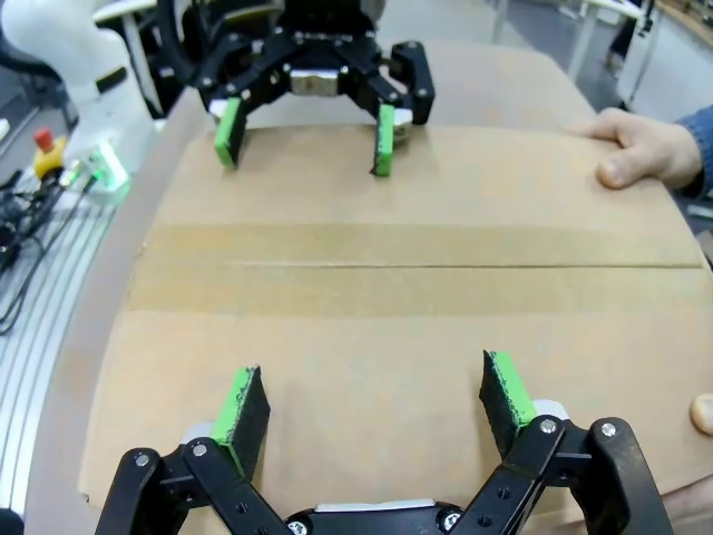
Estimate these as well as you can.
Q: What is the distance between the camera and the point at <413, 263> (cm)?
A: 17.9cm
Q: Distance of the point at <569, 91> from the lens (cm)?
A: 51.6cm
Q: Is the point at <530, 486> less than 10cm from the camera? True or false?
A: true
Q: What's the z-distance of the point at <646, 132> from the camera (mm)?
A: 234mm
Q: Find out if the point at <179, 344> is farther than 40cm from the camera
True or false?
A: false
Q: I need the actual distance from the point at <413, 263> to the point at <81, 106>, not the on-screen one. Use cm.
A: 58.8cm
